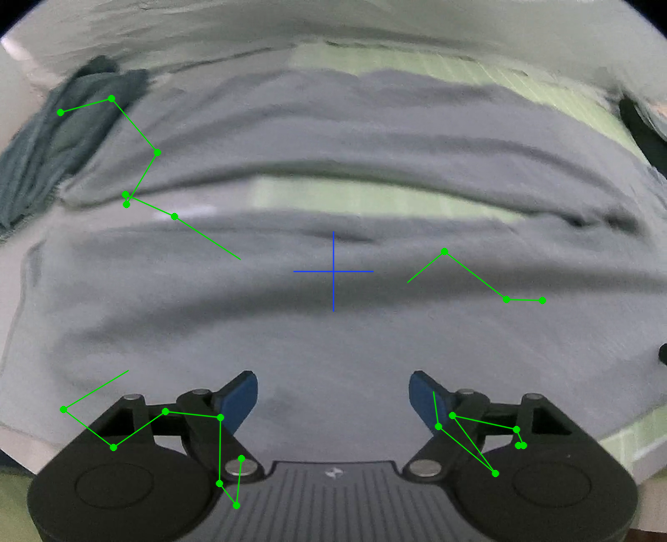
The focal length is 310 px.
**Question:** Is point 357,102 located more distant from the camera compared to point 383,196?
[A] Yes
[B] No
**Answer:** [A] Yes

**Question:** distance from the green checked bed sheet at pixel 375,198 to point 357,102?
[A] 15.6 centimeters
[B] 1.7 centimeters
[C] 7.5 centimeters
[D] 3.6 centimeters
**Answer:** [A] 15.6 centimeters

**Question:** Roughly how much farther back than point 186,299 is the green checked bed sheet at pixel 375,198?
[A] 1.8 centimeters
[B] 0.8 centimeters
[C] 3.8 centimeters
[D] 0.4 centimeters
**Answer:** [C] 3.8 centimeters

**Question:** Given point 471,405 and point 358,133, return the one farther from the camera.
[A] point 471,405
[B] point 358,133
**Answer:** [B] point 358,133

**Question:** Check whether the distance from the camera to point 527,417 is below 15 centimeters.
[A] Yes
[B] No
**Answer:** [A] Yes

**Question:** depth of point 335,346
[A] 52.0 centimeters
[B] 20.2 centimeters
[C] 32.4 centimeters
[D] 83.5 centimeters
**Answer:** [B] 20.2 centimeters

